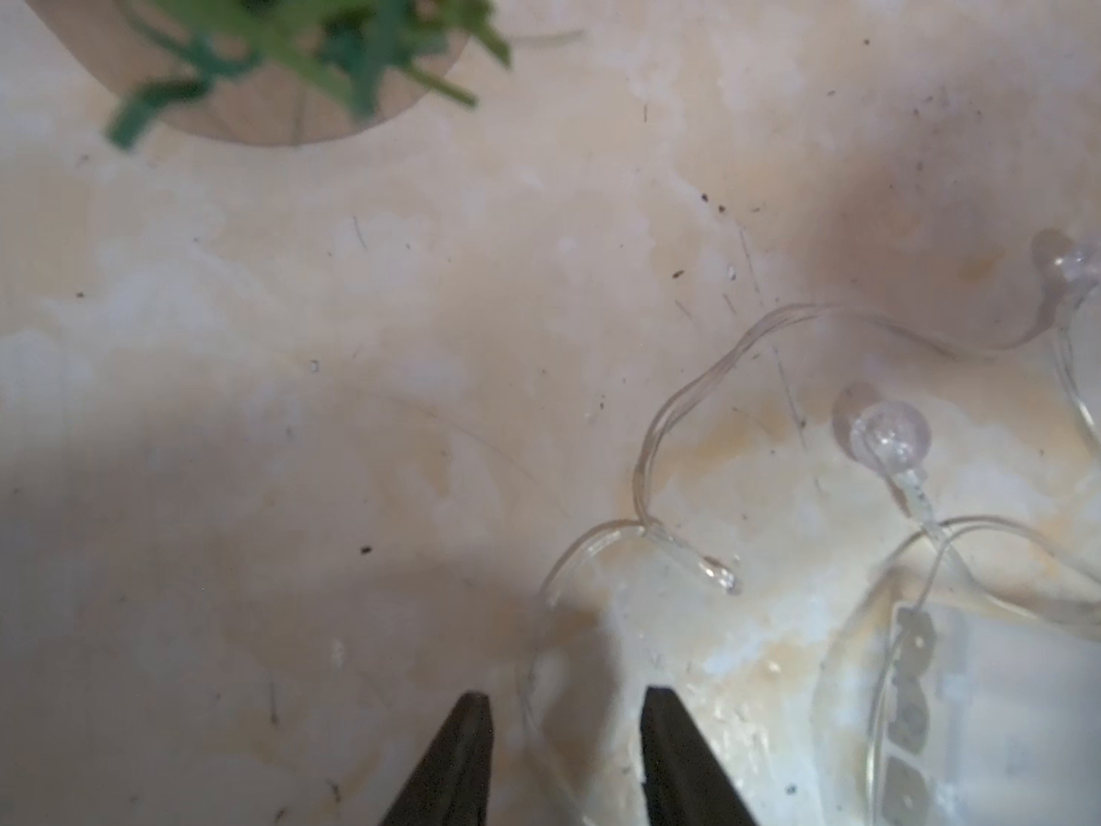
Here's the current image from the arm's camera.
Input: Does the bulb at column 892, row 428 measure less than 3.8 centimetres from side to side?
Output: Yep
